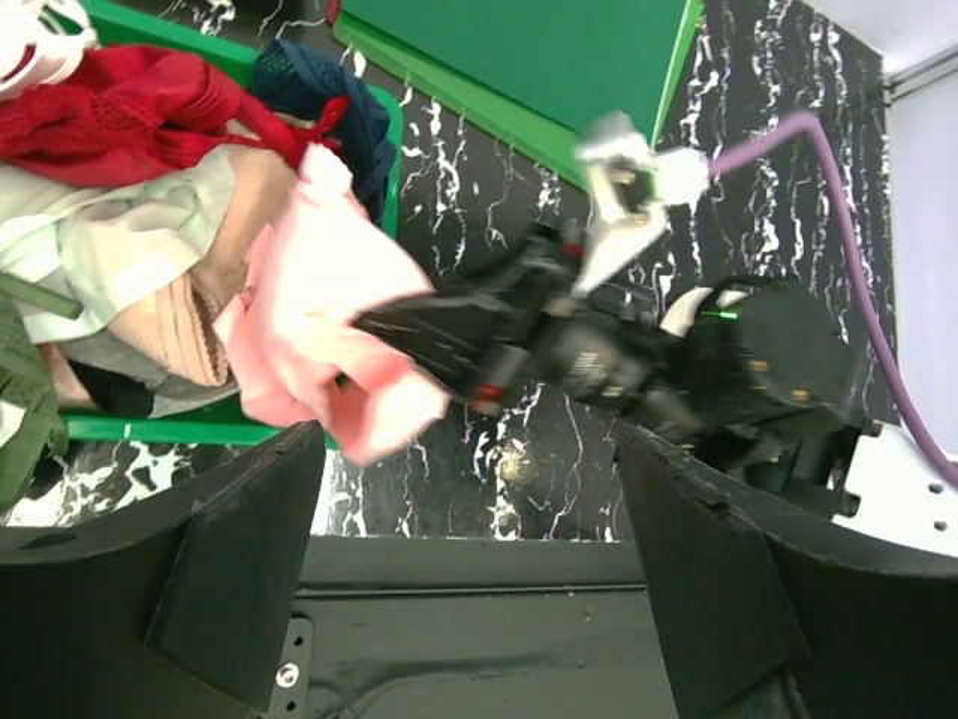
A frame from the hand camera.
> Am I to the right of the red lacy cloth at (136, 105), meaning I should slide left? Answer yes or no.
Yes
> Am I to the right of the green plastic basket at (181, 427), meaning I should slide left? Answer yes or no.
Yes
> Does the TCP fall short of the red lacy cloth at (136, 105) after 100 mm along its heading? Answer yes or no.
Yes
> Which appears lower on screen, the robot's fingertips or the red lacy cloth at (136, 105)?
The robot's fingertips
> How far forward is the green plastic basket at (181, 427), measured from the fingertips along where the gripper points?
97 mm
